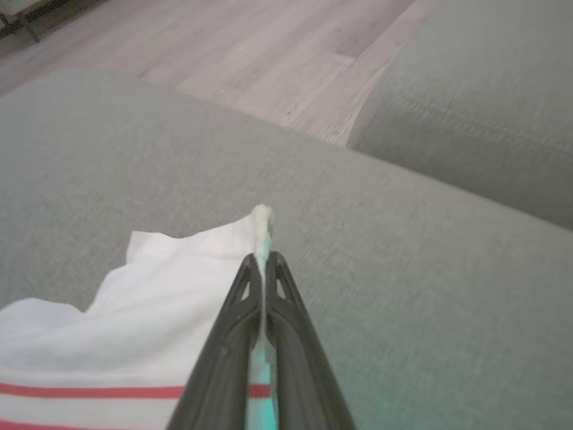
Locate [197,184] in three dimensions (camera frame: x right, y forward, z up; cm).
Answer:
(-7.3, 24.1, 2.5)

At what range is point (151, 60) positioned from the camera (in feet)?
4.17

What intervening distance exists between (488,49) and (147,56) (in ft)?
4.46

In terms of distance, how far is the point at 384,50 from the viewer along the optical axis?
1134mm

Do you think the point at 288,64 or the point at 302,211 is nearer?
the point at 302,211

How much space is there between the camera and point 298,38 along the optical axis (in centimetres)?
125.8

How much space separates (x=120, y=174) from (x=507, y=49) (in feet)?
1.50

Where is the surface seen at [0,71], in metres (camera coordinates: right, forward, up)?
(-1.480, 1.411, 0.753)

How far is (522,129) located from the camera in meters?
0.31

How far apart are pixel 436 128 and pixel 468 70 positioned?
8.7 cm

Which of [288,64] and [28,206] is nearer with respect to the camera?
[28,206]

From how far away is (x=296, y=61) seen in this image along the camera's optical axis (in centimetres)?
114.6

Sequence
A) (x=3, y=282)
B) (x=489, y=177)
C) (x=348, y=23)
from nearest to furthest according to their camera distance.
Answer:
(x=3, y=282) < (x=489, y=177) < (x=348, y=23)

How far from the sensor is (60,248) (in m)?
0.21

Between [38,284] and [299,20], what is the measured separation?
1.51 meters

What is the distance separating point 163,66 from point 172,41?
23.4cm

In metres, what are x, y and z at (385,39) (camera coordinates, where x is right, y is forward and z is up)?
(0.373, 1.192, 0.663)

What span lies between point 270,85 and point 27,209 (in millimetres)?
947

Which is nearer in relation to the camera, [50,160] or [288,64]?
[50,160]

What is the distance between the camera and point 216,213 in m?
0.22

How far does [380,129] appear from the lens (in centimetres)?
37.6

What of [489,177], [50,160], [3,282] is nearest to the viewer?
[3,282]

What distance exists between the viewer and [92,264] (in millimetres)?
196
